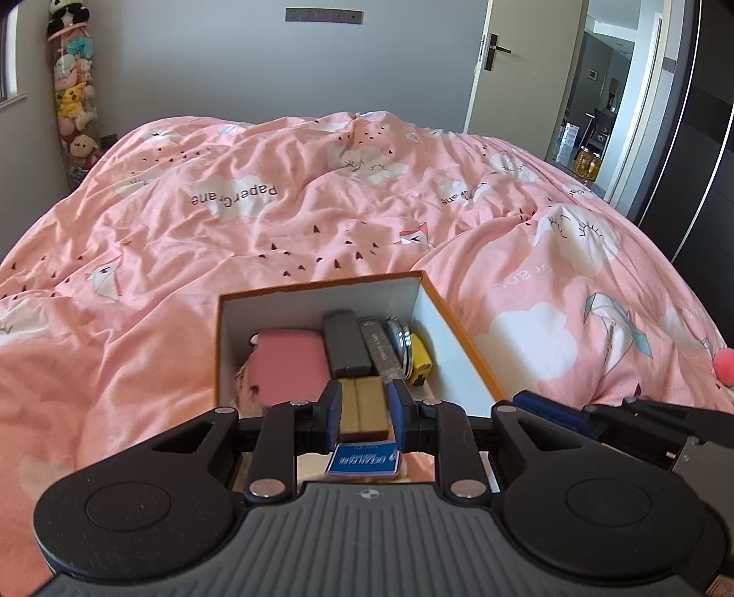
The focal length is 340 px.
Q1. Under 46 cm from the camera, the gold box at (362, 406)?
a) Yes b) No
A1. a

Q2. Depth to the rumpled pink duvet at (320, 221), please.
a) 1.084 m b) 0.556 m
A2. b

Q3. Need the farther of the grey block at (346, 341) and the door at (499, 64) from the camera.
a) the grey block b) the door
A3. b

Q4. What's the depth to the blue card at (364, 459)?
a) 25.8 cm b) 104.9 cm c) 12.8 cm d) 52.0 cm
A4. a

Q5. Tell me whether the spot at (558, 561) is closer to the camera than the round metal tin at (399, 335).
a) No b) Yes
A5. b

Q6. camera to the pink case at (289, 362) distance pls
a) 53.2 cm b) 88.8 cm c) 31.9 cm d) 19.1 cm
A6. c

